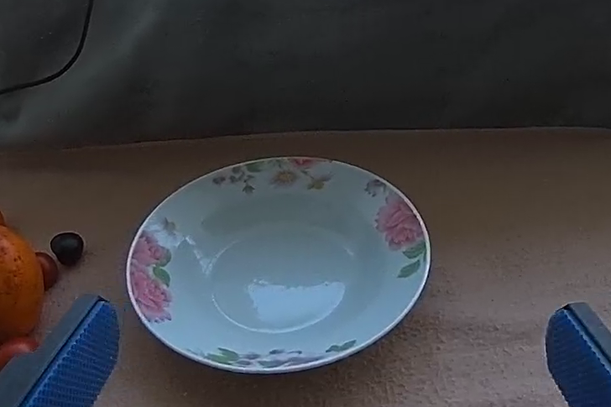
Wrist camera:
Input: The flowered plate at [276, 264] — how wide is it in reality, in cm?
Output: 18 cm
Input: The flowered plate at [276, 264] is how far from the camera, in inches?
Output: 13 in
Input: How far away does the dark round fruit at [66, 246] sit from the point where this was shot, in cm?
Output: 33 cm
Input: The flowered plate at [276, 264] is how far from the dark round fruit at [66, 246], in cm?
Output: 15 cm
